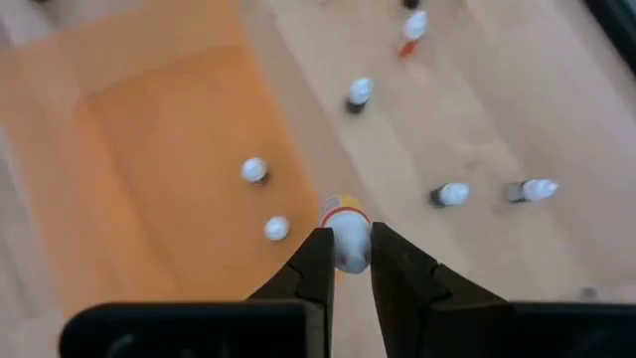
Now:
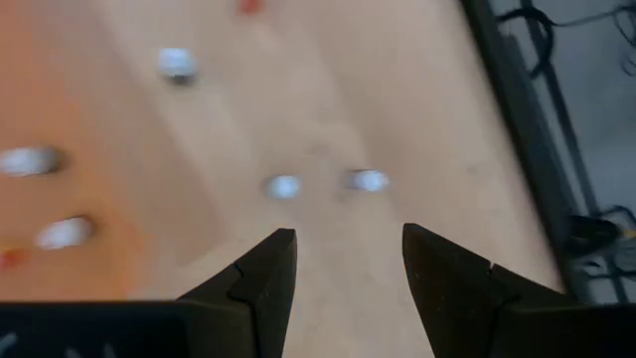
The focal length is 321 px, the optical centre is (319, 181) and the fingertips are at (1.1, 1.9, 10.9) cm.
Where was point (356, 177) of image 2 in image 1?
[514, 190]
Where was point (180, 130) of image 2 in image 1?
[354, 149]
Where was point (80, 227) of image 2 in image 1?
[285, 224]
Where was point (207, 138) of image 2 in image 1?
[376, 156]
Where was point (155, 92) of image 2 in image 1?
[334, 119]
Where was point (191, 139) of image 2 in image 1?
[363, 157]
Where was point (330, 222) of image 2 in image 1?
[491, 235]
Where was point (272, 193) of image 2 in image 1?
[434, 205]
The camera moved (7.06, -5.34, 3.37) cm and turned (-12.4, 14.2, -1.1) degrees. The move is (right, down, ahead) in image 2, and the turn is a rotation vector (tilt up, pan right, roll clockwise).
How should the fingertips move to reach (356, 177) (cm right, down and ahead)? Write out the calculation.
Match in image 1: (514, 190)
Lens distortion: small
Corrected for the turn = (514, 190) rotated by (12.4, -14.2, 1.1) degrees = (420, 125)
Shift in x = 420 - 356 = 64 px
Pixels from centre = 420 - 319 = 101 px
Depth = (focal length × move right - pixels from centre × move ahead) / shift = (321 × 7.06 - 101 × 3.37) / 64 = (2266.26 - 340.37) / 64 = 1925.89 / 64 = 30.1 cm
Right of the camera = (x - centre x) × depth / focal length = (356 - 319) × 30.1 / 321 = 3.5 cm
Down from the camera = (y - centre y) × depth / focal length = (177 - 181) × 30.1 / 321 = -0.4 cm
From the fingertips = (right, down, depth) - fingertips = (3.5, -0.4, 30.1) - (1.1, 1.9, 10.9) = (2.4, -2.3, 19.2) cm
If I closed now, would that point be between the fingertips? no
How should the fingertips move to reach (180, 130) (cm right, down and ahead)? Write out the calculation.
Match in image 1: (354, 149)
Lens distortion: small
Corrected for the turn = (354, 149) rotated by (12.4, -14.2, 1.1) degrees = (275, 75)
Shift in x = 275 - 180 = 95 px
Pixels from centre = 275 - 319 = -44 px
Depth = (focal length × move right - pixels from centre × move ahead) / shift = (321 × 7.06 - (-44) × 3.37) / 95 = (2266.26 - (-148.28)) / 95 = 2414.54 / 95 = 25.4 cm
Right of the camera = (x - centre x) × depth / focal length = (180 - 319) × 25.4 / 321 = -11.0 cm
Down from the camera = (y - centre y) × depth / focal length = (130 - 181) × 25.4 / 321 = -4.0 cm
From the fingertips = (right, down, depth) - fingertips = (-11.0, -4.0, 25.4) - (1.1, 1.9, 10.9) = (-12.1, -5.9, 14.5) cm
If I closed now, would that point be between the fingertips? no
